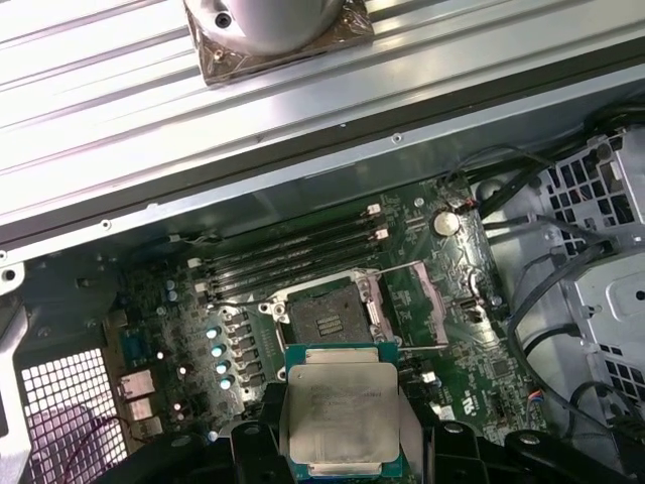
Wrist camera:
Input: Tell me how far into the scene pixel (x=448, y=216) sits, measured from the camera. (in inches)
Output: Around 12.7 in
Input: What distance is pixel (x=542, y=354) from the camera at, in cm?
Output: Around 33.0 cm
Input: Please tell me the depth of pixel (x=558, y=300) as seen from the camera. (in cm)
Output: Around 33.4 cm
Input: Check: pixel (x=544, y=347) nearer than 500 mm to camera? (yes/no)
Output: Yes
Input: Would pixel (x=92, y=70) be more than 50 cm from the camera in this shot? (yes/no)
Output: No
